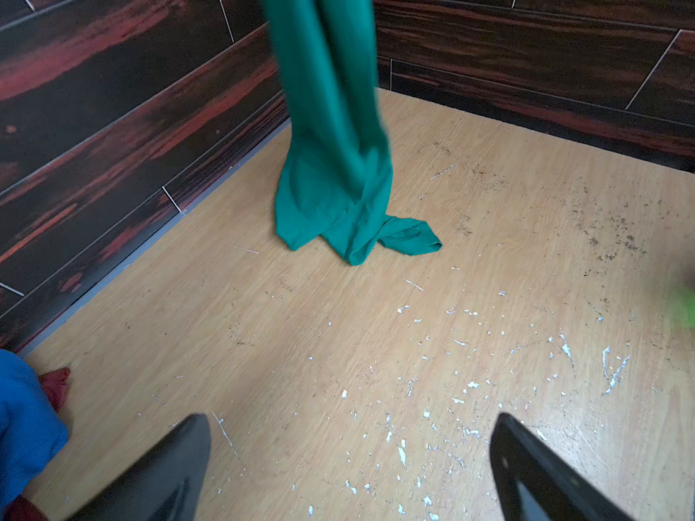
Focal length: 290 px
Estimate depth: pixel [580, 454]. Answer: It's about 11.5 inches away.
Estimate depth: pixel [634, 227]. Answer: It's about 17.0 inches away.
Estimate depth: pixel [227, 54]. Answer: It's about 19.0 inches away.
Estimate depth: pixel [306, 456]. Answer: It's about 11.8 inches away.
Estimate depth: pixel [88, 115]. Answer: It's about 14.1 inches away.
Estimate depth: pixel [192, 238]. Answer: It's about 18.5 inches away.
